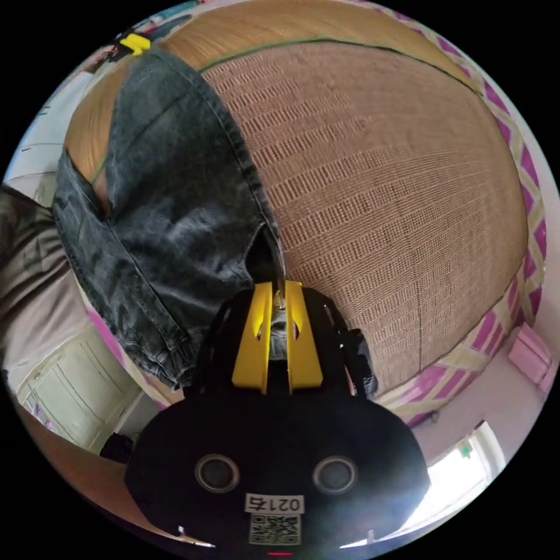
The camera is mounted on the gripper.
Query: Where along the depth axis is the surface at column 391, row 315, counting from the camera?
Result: Depth: 32.7 centimetres.
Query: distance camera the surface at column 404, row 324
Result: Around 32.6 centimetres.
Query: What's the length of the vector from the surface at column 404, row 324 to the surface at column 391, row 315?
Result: Roughly 4.7 centimetres in a straight line.
